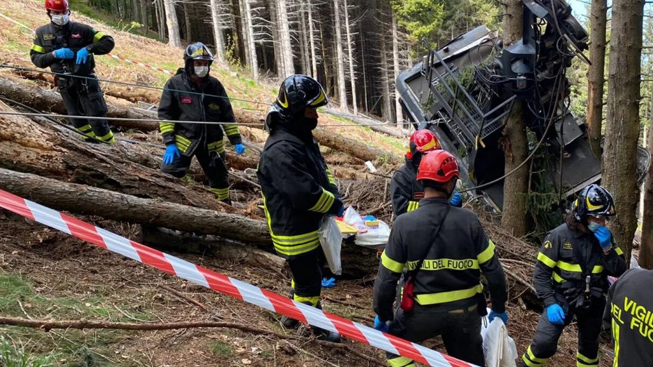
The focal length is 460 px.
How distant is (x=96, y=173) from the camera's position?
425cm

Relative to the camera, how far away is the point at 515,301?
16.7 feet

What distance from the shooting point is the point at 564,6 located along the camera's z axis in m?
4.96

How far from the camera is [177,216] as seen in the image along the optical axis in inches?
158

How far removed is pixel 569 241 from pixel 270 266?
8.38 ft

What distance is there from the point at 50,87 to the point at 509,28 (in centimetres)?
758

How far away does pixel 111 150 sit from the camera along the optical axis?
15.4ft

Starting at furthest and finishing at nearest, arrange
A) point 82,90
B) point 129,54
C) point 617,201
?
point 129,54, point 82,90, point 617,201

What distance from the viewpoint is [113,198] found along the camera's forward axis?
3.79 meters

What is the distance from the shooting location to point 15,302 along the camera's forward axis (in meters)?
2.77

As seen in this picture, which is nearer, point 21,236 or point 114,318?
point 114,318

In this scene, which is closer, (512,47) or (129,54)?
(512,47)

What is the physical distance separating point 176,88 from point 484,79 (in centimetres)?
356

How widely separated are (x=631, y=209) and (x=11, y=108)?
6396mm

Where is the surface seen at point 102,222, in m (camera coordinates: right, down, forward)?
(-2.05, 0.36, 4.28)

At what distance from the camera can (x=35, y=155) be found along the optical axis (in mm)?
4060

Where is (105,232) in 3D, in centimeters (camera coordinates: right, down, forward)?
(-120, 27, 254)

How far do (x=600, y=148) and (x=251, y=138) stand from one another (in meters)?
6.49

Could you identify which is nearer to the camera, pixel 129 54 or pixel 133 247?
pixel 133 247

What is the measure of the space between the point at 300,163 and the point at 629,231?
149 inches

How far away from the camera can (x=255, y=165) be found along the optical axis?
7.39 meters

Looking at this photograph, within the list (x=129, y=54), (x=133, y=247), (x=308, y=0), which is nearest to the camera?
(x=133, y=247)

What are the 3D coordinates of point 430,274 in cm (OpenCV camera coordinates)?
(60, 52, 265)
